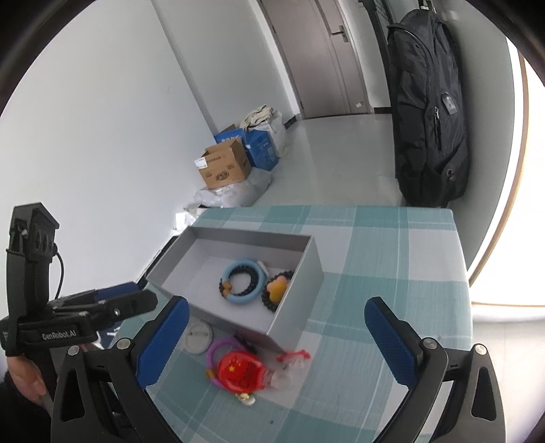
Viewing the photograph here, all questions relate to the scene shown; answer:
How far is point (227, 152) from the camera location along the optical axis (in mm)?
1058

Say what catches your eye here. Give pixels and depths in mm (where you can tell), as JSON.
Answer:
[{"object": "grey box", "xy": [293, 324], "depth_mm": 161}, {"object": "red badge", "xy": [238, 371], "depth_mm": 155}, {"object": "clear clip", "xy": [290, 365]}, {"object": "white round badge", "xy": [198, 334], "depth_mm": 211}, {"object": "purple bracelet", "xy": [218, 351]}, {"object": "blue bracelet", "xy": [244, 281]}]

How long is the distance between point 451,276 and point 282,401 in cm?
20.1

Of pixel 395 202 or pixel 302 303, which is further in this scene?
pixel 395 202

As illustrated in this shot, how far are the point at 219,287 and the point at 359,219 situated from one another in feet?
0.658

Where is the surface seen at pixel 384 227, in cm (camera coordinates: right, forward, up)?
(13.3, 24.0, 1.2)

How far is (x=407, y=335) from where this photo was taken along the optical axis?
0.066 meters

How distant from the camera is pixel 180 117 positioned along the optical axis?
1016 millimetres

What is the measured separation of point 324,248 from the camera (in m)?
0.250

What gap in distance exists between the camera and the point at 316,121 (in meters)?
2.101

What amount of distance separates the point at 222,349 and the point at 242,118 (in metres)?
1.732

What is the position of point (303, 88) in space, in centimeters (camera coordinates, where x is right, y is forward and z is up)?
(30.1, 199.2, 172.0)

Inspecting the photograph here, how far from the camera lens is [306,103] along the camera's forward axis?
83.64 inches

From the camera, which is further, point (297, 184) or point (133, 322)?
point (297, 184)

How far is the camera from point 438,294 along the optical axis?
0.153 metres

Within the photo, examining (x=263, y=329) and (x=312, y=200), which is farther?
(x=312, y=200)

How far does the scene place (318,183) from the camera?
3.765 feet

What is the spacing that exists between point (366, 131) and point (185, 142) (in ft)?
4.726
